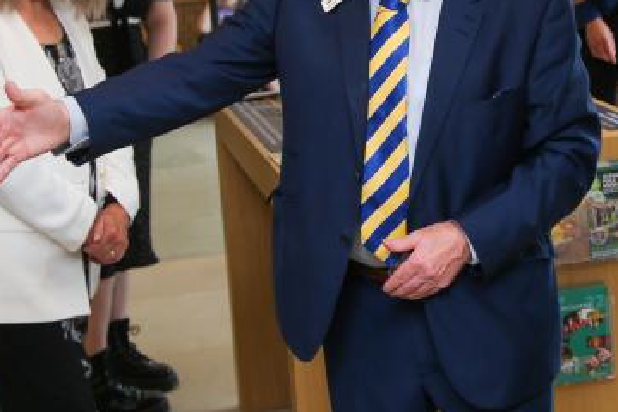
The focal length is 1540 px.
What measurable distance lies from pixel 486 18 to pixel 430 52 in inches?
4.4

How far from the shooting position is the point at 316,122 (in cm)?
258

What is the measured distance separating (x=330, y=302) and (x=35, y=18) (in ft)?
3.89

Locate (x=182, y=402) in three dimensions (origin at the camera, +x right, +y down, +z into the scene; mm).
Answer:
(-404, 632, 5022)

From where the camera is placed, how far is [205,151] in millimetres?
6937

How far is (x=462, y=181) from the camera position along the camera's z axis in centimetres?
258

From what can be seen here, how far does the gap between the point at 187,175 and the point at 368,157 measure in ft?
14.3

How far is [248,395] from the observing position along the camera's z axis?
4.87m

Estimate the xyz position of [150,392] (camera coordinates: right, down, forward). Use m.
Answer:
(-0.51, 0.60, 5.02)

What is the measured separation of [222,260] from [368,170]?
163 inches

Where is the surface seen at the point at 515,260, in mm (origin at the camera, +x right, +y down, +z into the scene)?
(360, 95, 2667)

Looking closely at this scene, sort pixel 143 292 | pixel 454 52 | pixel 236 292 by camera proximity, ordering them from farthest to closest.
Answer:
pixel 143 292 > pixel 236 292 > pixel 454 52

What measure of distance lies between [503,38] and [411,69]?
164mm

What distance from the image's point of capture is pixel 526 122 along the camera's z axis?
103 inches

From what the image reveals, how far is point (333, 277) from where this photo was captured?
260 cm

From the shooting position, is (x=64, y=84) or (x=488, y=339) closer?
(x=488, y=339)

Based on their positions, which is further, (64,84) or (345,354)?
(64,84)

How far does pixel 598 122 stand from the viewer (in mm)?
2678

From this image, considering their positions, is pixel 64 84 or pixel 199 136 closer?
pixel 64 84

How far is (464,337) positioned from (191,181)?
4.33 metres

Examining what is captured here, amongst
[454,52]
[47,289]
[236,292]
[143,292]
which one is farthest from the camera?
[143,292]

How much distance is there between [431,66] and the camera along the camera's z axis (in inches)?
99.6

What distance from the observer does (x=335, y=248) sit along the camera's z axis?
8.48 ft
